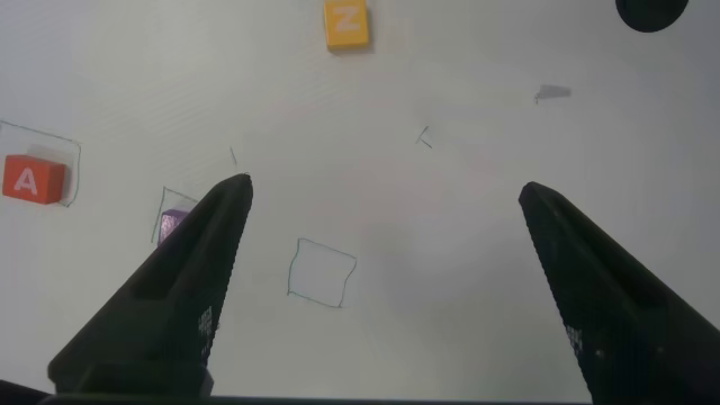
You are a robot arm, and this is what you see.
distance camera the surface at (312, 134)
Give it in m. about 0.279 m
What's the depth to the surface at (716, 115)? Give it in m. about 0.294 m
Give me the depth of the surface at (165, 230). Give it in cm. about 27.4 cm
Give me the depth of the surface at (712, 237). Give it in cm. about 31.2 cm
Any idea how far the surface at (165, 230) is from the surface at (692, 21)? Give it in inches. about 17.1 in
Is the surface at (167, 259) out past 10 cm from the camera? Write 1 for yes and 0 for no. 0
